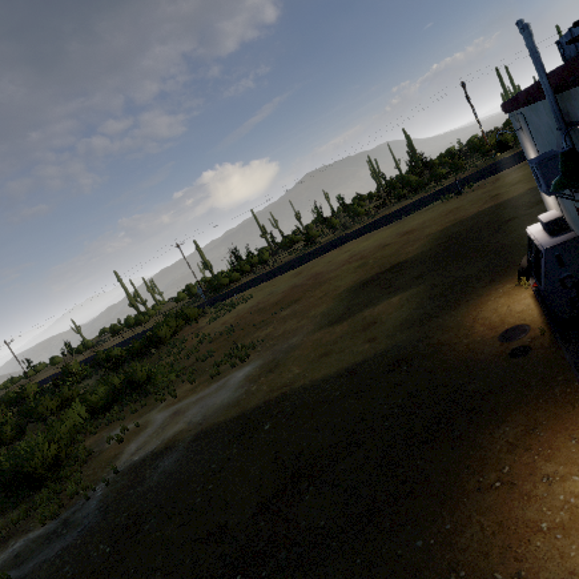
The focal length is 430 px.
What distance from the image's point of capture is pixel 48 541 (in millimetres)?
12704

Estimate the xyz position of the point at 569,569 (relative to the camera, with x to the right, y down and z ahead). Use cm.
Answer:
(270, 269, 395)

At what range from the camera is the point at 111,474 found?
1505 centimetres

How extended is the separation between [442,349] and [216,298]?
41.9 meters

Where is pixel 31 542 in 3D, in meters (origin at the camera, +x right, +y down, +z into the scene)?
(-7.21, 7.13, 13.36)

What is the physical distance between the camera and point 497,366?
7784 mm

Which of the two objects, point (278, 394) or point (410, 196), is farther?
point (410, 196)

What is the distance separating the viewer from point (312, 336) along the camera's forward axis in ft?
55.2

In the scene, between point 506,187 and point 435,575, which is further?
point 506,187

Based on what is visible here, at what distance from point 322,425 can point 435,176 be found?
1580 inches

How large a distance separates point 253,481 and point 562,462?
6.16m

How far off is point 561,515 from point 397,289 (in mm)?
12505

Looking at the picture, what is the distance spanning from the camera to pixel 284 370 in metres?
15.0

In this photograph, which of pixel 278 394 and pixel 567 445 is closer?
pixel 567 445

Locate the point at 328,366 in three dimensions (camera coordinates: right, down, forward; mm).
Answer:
(1234, 2357, 13171)

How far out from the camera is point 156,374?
23.9 metres

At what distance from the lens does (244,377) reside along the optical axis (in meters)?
16.9

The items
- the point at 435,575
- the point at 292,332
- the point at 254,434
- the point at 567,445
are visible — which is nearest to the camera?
the point at 435,575

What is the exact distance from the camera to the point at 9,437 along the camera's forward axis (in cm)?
3033

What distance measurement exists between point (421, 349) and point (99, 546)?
342 inches

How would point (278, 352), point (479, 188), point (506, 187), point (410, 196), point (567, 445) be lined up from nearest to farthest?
1. point (567, 445)
2. point (278, 352)
3. point (506, 187)
4. point (479, 188)
5. point (410, 196)

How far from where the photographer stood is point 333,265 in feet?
98.5

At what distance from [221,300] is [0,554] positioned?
32044 mm
